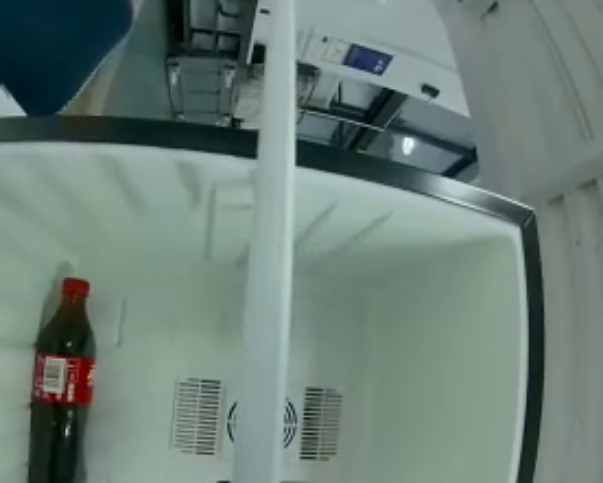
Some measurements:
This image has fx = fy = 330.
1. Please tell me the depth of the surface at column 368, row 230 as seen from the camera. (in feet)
0.8 ft
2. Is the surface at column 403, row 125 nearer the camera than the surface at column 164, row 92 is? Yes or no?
No
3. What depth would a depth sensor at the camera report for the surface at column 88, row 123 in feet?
0.6 ft
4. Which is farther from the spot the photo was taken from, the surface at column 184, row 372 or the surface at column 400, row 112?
The surface at column 400, row 112
